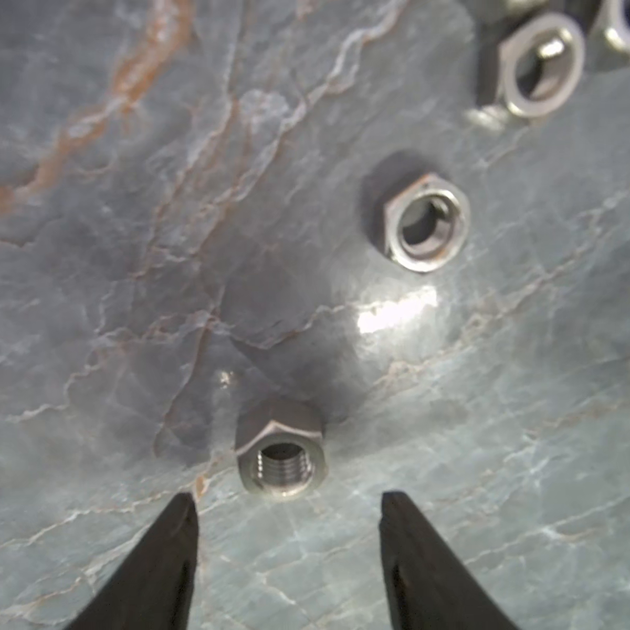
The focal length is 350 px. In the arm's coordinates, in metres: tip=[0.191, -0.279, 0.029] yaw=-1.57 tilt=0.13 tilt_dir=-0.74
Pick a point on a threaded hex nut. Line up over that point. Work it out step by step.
Threaded hex nut: pixel (280, 460)
Spot straight below the gripper: (282, 480)
Offset right in the picture ≈ 0.000 m
Offset up in the picture ≈ 0.004 m
Picture right, in the arm's axes = (cos(yaw), sin(yaw)) = (cos(-1.57), sin(-1.57)) = (0.001, -1.000)
Picture up, in the arm's axes = (-sin(yaw), cos(yaw)) = (1.000, 0.001)
Move = offset right * picture right + offset up * picture up = 0.000 * (0.001, -1.000) + 0.004 * (1.000, 0.001) = (0.004, 0.000) m
Goal = tip + move = (0.191, -0.279) + (0.004, 0.000) = (0.195, -0.279) m
Length of the move = sqrt(0.004^2 + 0.000^2) = 0.004 m
Lined up before moving (within 0.02 m)? 0.004 < 0.02, so yes
